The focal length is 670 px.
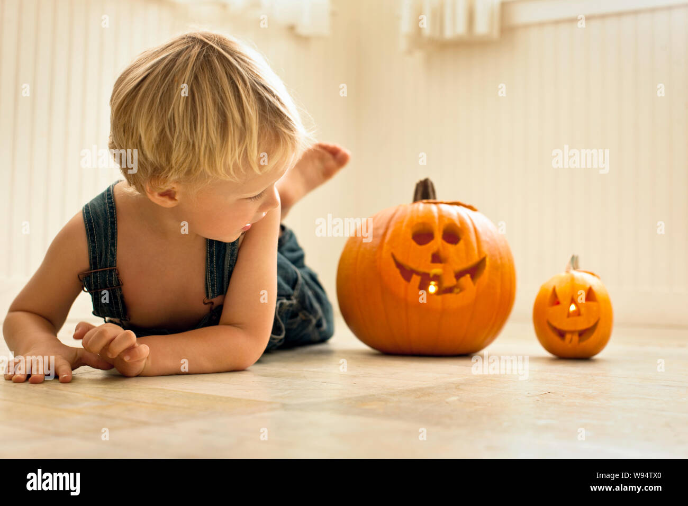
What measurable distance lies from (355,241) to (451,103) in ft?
4.42

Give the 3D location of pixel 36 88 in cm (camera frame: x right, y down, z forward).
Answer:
(-80, -43, 172)

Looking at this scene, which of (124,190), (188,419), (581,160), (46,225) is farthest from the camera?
(581,160)

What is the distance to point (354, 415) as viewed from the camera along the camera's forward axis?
0.62 meters

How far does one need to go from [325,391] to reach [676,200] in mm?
1709

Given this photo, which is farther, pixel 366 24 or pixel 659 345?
pixel 366 24

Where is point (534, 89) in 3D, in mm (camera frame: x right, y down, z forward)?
(659, -568, 2305)

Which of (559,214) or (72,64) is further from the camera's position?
(559,214)

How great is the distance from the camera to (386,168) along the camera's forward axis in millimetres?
2619

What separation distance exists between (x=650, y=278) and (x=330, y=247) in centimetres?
119

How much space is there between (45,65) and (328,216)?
1194 millimetres

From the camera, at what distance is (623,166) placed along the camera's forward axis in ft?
7.04

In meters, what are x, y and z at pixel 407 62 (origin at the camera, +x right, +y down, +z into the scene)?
(0.25, -0.73, 2.56)

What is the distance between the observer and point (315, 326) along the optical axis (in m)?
1.36

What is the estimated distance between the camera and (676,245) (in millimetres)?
2080

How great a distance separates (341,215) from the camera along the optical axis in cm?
269

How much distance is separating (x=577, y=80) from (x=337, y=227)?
106cm

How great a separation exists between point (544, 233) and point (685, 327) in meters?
0.52

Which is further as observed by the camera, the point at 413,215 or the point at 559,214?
the point at 559,214

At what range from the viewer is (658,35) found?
2.10 metres

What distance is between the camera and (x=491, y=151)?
2.38 m

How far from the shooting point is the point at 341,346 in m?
1.43

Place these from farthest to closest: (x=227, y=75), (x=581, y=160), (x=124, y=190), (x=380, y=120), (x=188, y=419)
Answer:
(x=380, y=120), (x=581, y=160), (x=124, y=190), (x=227, y=75), (x=188, y=419)
